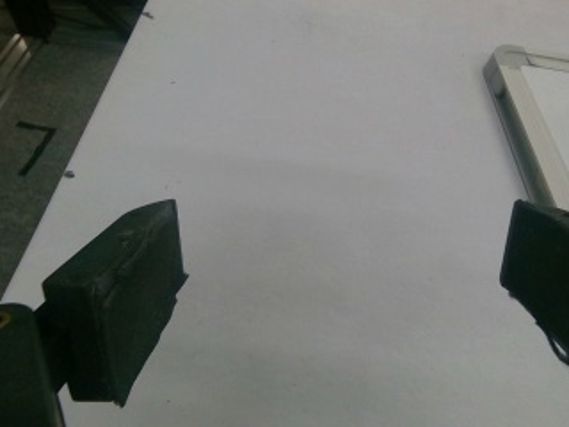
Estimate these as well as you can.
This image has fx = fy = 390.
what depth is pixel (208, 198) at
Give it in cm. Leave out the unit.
16.9

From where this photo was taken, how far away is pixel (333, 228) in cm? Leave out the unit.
16.8

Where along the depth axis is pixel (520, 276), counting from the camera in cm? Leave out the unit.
9.2

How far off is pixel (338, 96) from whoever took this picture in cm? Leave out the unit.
21.7

